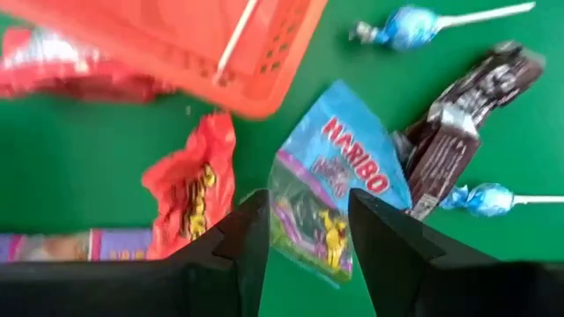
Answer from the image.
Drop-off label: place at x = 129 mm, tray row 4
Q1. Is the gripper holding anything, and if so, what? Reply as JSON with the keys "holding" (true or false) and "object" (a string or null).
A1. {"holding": false, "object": null}

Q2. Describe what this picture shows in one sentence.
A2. Black gripper fingers reach over a green surface scattered with wrapped sweets, including a Haribo packet, blue-wrapped lollipops and red wrappers, with a red-orange plastic basket at the top.

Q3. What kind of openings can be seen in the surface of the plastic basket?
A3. Small slots or holes

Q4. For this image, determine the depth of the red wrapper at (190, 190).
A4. Roughly 136 millimetres

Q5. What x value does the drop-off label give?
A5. 129 mm

